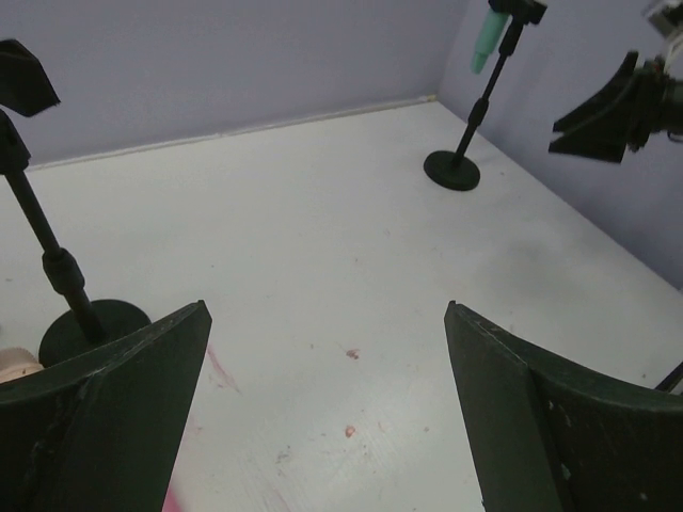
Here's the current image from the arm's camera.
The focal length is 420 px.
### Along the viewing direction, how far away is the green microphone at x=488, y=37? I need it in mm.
Around 642 millimeters

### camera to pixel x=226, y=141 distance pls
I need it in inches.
Around 29 inches

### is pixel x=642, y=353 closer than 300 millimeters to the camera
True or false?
False

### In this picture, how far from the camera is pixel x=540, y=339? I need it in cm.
Around 57 centimeters

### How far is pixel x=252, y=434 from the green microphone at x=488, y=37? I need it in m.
Around 0.65 meters

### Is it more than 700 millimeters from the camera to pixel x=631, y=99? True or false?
False

